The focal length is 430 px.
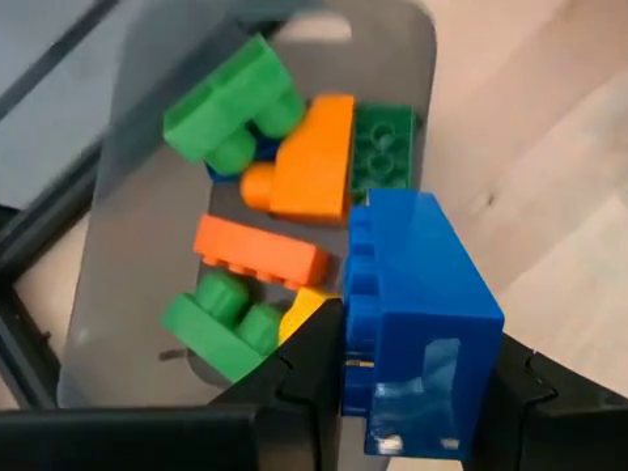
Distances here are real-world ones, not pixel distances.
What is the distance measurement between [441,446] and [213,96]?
0.171 meters

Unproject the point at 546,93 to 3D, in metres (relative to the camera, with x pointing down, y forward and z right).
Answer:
(-0.080, 0.228, 0.130)

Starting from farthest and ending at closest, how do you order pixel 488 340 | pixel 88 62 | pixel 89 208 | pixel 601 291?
pixel 88 62, pixel 89 208, pixel 601 291, pixel 488 340

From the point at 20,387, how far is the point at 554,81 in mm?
354

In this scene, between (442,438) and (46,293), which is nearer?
(442,438)

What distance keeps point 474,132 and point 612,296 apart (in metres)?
0.113

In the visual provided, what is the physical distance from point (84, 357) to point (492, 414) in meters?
0.183

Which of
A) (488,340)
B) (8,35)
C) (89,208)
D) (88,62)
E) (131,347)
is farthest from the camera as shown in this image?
(8,35)

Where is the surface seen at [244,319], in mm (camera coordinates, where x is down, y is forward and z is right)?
(44, 224, -36)

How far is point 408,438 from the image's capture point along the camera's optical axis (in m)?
0.074

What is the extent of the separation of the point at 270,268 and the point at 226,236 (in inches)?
1.15

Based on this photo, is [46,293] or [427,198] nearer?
[427,198]

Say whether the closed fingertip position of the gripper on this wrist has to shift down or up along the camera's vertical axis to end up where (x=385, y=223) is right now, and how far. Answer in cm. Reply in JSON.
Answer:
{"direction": "up", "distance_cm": 2.3}

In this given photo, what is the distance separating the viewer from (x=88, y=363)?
0.195 meters

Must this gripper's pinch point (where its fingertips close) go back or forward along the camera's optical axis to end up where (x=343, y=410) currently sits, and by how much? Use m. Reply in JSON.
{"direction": "back", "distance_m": 0.031}

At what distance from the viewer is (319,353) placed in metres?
0.074

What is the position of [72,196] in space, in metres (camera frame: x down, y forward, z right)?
(-0.024, 0.272, -0.148)

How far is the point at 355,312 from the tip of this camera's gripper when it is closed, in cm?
3.5

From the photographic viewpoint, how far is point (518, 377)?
63 mm

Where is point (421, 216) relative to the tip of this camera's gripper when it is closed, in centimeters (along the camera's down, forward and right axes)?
(-2.5, 0.1, 1.0)

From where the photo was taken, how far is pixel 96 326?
201mm

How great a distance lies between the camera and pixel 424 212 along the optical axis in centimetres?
11.1

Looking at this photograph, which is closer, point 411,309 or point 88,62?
point 411,309

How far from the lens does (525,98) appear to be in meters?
0.230

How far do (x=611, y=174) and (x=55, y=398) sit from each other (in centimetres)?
33.6

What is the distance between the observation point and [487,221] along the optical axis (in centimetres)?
22.5

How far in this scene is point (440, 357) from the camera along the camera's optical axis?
0.068 metres
